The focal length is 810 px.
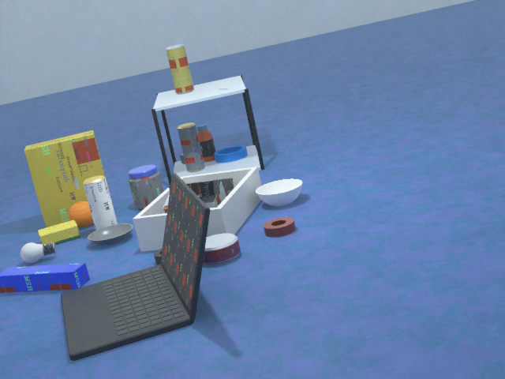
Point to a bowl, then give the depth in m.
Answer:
[279, 187], 1.905 m

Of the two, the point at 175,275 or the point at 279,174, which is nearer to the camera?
the point at 175,275

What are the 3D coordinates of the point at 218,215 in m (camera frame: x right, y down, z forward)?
(-0.069, 0.054, 1.660)

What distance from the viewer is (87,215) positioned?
1.980 meters

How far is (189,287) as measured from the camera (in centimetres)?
133.4

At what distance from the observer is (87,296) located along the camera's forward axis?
4.943ft

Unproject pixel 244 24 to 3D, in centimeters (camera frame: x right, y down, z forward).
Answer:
(-5.4, -107.6, 526.8)

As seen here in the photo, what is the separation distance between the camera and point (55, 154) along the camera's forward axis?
2.004 metres

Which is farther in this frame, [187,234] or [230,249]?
[230,249]

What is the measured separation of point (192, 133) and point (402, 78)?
3.789ft

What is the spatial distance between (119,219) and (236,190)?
0.398 meters

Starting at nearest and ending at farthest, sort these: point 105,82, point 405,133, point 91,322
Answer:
point 91,322 → point 405,133 → point 105,82

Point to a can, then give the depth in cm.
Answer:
(191, 147), 227.9 cm

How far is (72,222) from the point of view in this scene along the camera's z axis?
1953 millimetres

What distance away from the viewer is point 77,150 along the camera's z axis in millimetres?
2013

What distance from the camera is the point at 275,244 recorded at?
1.604 m

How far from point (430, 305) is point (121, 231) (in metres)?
0.885

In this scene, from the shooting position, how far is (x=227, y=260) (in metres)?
1.563

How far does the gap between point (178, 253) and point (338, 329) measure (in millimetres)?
369
